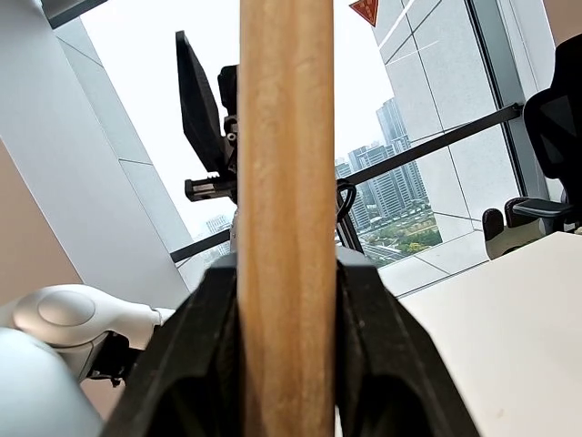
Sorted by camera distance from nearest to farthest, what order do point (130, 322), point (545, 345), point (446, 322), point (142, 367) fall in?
1. point (142, 367)
2. point (130, 322)
3. point (545, 345)
4. point (446, 322)

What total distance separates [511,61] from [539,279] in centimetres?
148.2

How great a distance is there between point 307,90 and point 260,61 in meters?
0.014

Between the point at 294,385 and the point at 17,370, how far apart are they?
0.625ft

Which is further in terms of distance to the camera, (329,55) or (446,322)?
(446,322)

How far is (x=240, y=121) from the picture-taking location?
70mm

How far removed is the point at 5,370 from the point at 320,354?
197 millimetres

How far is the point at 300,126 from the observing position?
6.7 cm

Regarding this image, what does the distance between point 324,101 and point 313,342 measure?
0.190ft

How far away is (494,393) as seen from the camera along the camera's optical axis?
1.087 feet

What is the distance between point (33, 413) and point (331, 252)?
196 mm

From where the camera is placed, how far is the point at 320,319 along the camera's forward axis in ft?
0.211

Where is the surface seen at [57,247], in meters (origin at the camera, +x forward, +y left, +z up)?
(0.865, 0.728, -0.038)

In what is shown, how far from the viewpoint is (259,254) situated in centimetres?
6.5

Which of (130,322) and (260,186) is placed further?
(130,322)

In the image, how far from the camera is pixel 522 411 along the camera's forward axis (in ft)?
0.983

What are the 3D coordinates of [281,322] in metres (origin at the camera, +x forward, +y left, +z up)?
(0.063, 0.002, -0.020)

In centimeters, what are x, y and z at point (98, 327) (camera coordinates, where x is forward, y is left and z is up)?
(25.5, 17.6, -8.5)

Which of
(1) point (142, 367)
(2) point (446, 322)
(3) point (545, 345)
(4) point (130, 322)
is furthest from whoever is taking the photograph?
(2) point (446, 322)

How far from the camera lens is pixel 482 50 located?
4.971ft

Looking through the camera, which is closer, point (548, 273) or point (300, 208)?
point (300, 208)

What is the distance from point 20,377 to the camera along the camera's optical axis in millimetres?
155

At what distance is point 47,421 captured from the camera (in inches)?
6.01
